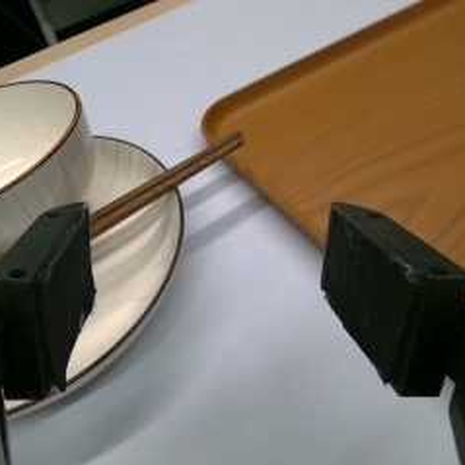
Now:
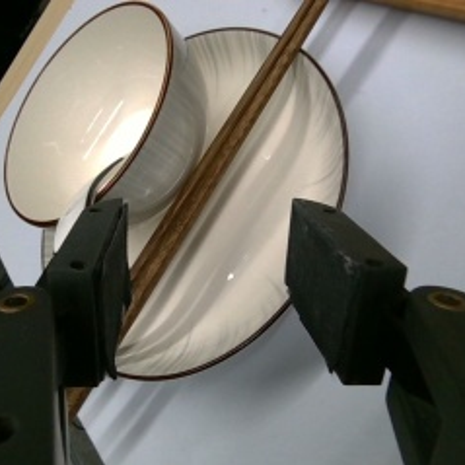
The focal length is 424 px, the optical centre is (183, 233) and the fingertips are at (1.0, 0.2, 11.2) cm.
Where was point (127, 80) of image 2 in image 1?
[32, 144]
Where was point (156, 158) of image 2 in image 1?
[6, 211]
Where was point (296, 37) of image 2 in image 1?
[176, 177]
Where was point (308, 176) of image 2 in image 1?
[137, 291]
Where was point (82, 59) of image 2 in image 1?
[1, 110]
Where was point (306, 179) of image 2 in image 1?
[135, 294]
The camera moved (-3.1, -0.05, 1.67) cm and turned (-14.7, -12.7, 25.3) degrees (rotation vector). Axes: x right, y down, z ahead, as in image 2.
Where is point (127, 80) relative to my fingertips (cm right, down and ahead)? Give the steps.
In image 1: (32, 144)
Lens distortion: small
With the camera's turn undone = (32, 144) rotated by (14.7, 12.7, -25.3) degrees = (76, 91)
Disparity in x = 76 - 127 = -51 px
Pixels from centre = 76 - 183 = -107 px
Depth = (focal length × move right - pixels from centre × move ahead) / disparity = (424 × (-3.1) - (-107) × 1.67) / (-51) = (-1314.4 - (-178.69)) / (-51) = -1135.71 / (-51) = 22.3 cm
Right of the camera = (x - centre x) × depth / focal length = (127 - 183) × 22.3 / 424 = -2.9 cm
Down from the camera = (y - centre y) × depth / focal length = (80 - 233) × 22.3 / 424 = -8.0 cm
From the fingertips = (right, down, depth) - fingertips = (-2.9, -8.0, 22.3) - (1.0, 0.2, 11.2) = (-3.9, -8.2, 11.1) cm
Would closing now pinch that exact spot? no
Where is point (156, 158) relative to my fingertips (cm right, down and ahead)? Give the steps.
In image 1: (6, 211)
Lens distortion: small
With the camera's turn undone = (6, 211) rotated by (14.7, 12.7, -25.3) degrees = (87, 163)
Disparity in x = 87 - 156 = -69 px
Pixels from centre = 87 - 183 = -96 px
Depth = (focal length × move right - pixels from centre × move ahead) / disparity = (424 × (-3.1) - (-96) × 1.67) / (-69) = (-1314.4 - (-160.32)) / (-69) = -1154.08 / (-69) = 16.7 cm
Right of the camera = (x - centre x) × depth / focal length = (156 - 183) × 16.7 / 424 = -1.1 cm
Down from the camera = (y - centre y) × depth / focal length = (158 - 233) × 16.7 / 424 = -3.0 cm
From the fingertips = (right, down, depth) - fingertips = (-1.1, -3.0, 16.7) - (1.0, 0.2, 11.2) = (-2.1, -3.2, 5.5) cm
Would closing now pinch that exact spot? no
